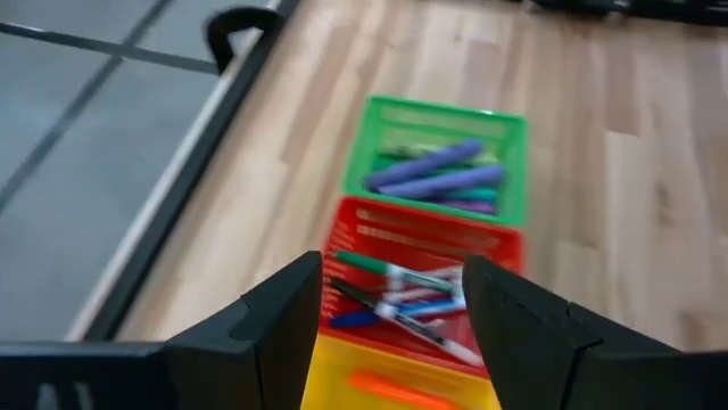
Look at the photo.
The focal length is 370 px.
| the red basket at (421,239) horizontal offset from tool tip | Right by 4 cm |
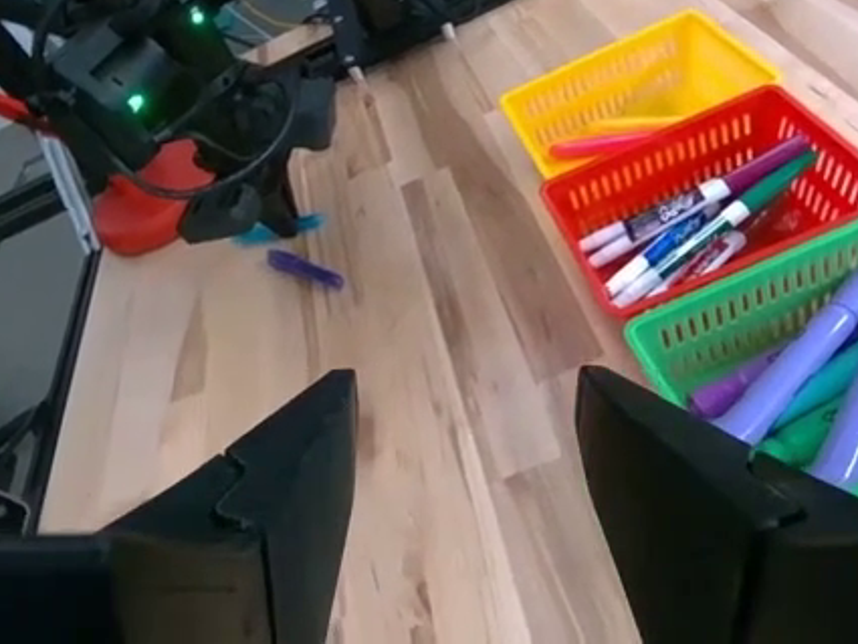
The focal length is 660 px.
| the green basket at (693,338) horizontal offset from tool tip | Right by 13 cm |
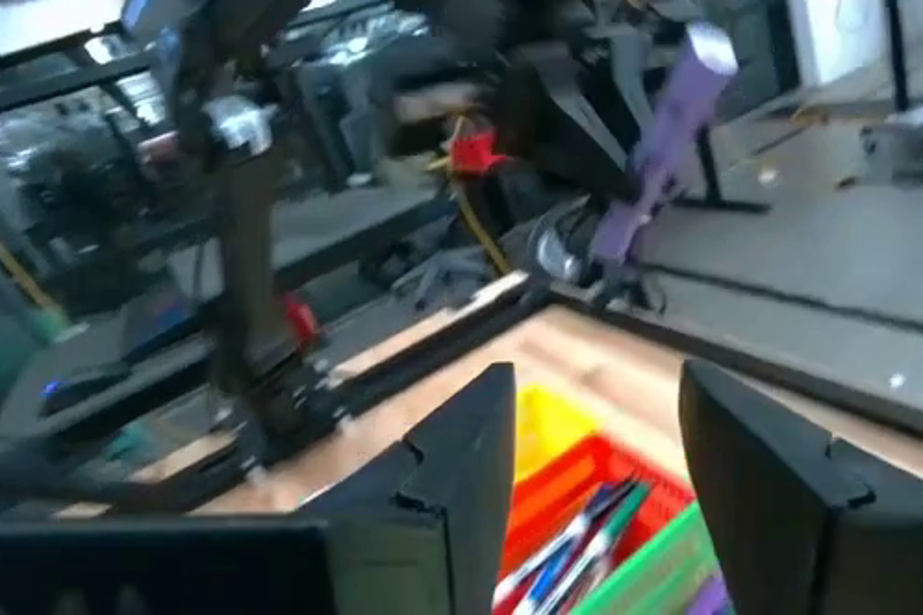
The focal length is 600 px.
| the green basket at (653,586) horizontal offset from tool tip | Right by 5 cm |
